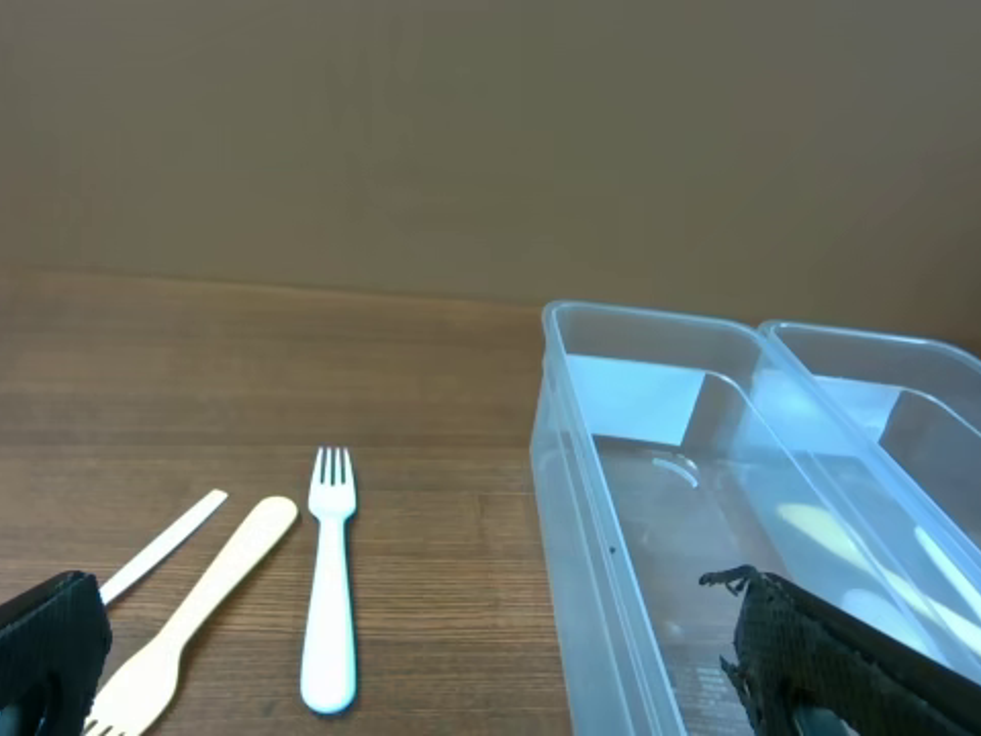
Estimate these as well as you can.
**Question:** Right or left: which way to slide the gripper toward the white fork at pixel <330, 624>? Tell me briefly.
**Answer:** Left, that's it.

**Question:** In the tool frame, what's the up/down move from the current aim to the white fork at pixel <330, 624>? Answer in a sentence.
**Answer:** I'd say 15.7 centimetres down.

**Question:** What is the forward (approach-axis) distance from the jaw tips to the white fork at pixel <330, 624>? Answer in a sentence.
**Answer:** That'd be 14.2 centimetres.

